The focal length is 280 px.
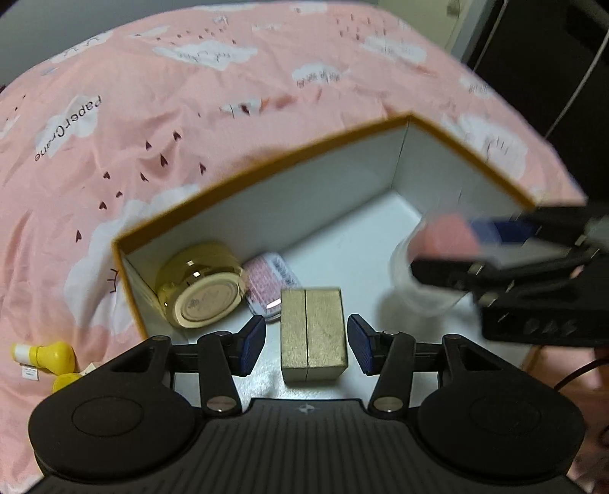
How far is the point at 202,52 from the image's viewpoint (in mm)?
516

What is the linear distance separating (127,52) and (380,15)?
0.886m

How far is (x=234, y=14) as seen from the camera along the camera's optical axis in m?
0.709

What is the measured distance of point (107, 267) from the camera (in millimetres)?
236

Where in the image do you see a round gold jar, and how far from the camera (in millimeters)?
(201, 285), 199 millimeters

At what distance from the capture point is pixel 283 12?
2.444ft

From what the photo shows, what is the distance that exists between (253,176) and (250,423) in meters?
0.175

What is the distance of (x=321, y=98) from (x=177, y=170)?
11.89 inches

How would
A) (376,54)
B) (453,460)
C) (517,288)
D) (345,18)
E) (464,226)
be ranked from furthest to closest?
(345,18)
(376,54)
(464,226)
(517,288)
(453,460)

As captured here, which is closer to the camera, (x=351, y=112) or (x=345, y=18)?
(x=351, y=112)

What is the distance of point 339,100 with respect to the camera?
0.355 metres

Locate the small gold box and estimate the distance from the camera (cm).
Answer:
[312,334], 14.9 cm

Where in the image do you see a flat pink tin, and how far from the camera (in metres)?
(271, 283), 0.251 metres

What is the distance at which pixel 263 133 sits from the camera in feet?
0.995

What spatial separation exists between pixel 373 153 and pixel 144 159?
0.266 meters

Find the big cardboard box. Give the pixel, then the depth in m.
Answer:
(266,171), 0.204 m

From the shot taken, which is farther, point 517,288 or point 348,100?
point 348,100

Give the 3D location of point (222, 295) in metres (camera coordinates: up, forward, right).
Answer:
(-0.033, 0.220, -0.067)

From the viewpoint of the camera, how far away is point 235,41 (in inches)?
22.27

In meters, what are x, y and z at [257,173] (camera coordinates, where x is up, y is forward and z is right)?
(0.059, 0.200, -0.035)

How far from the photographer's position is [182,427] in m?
0.049
